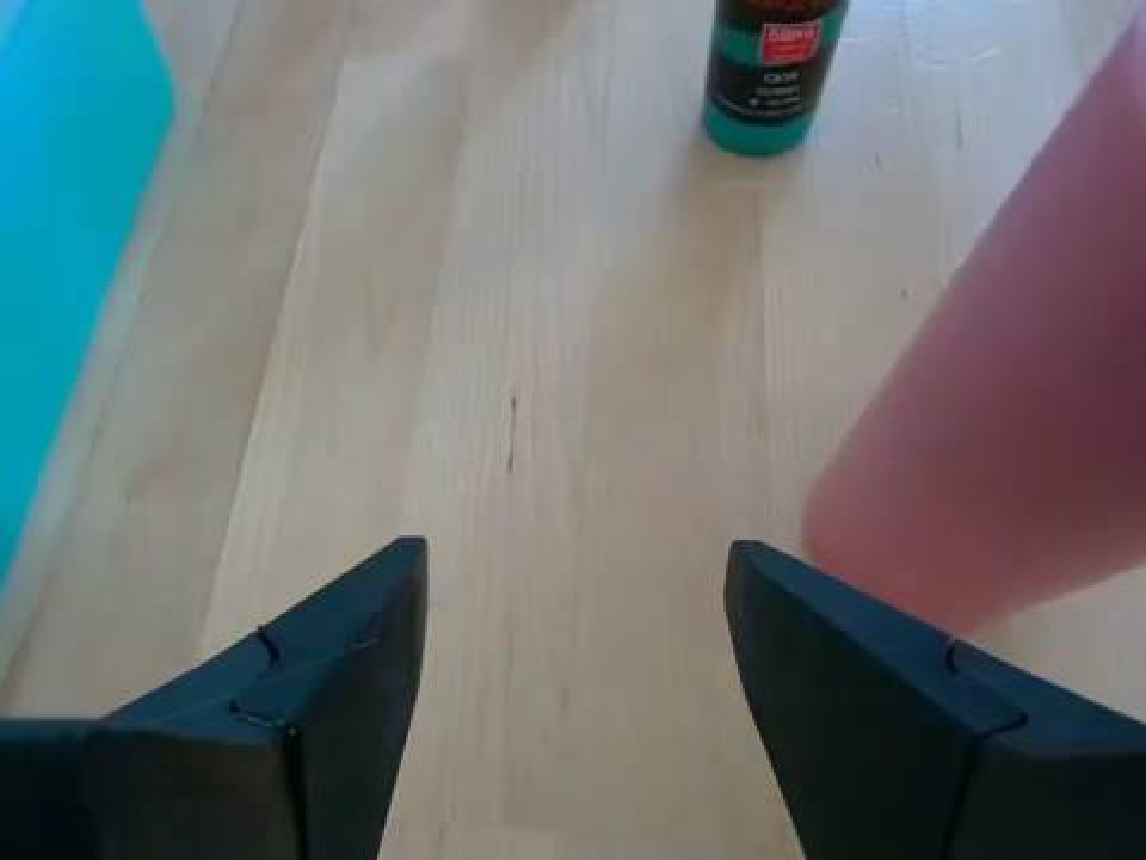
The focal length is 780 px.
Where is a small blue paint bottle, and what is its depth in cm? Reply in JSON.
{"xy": [774, 34], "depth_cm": 19.7}
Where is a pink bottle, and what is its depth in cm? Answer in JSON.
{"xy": [1046, 462], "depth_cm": 10.1}
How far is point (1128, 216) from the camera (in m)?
0.075
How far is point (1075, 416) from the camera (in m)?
0.092
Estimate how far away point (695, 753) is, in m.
0.171
